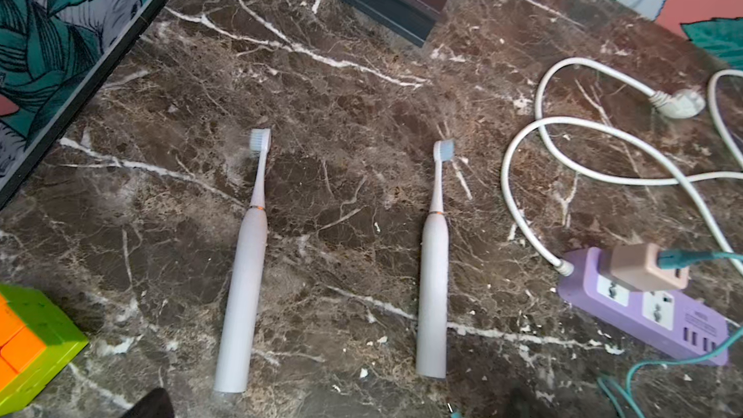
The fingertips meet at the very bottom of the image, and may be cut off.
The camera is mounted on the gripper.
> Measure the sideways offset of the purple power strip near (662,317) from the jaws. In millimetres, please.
right: 312mm
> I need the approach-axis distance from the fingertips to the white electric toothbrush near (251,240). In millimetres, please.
180mm
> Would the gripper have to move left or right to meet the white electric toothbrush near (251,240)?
left
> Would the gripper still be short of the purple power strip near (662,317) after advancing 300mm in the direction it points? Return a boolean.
false
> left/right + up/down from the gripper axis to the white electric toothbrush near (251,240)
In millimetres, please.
left: 70mm / down: 58mm
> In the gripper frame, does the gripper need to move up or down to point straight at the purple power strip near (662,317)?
down
